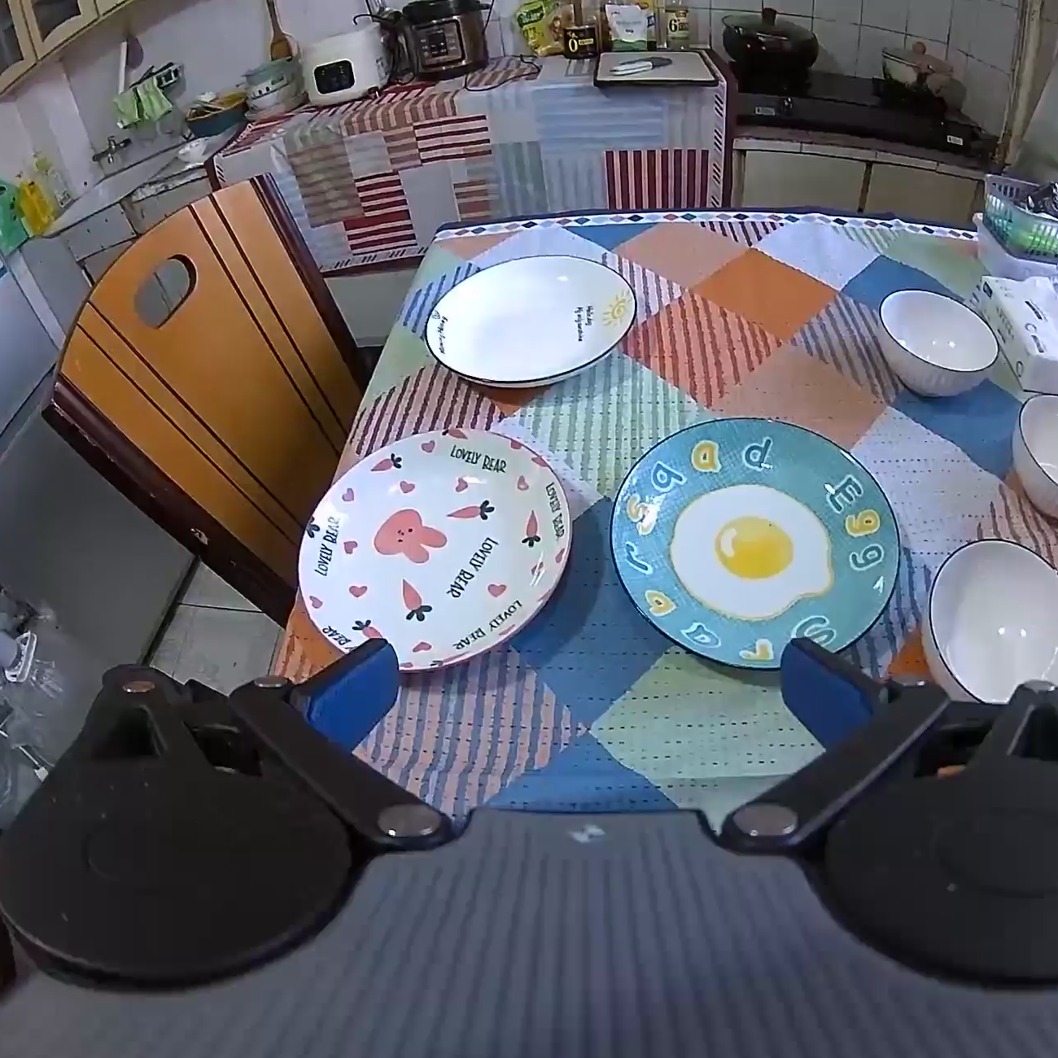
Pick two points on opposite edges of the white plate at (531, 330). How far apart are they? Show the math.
True span: about 20.3 cm
Opposite edges: (429, 349), (633, 291)
Span in the image = sqrt((633 - 429)^2 + (349 - 291)^2) = 212 px
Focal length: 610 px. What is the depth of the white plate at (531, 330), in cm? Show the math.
Depth = focal length * true span / span in the image = 610 * 20.3 / 212 = 58.4 cm
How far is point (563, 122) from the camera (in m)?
1.22
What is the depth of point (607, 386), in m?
0.53
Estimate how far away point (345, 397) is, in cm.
78.9
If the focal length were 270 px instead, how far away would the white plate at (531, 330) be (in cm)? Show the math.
Depth = focal length * true span / span in the image = 270 * 20.3 / 212 = 25.9 cm
